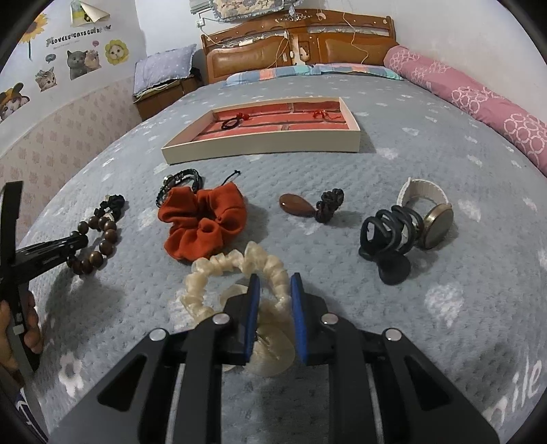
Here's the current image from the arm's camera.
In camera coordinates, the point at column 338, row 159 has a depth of 269 mm.
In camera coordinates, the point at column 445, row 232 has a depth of 146 mm.
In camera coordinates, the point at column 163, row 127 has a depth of 614 mm.
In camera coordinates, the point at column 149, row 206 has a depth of 260 mm.
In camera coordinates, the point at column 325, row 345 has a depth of 63 mm.
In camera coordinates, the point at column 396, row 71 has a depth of 1038 mm.
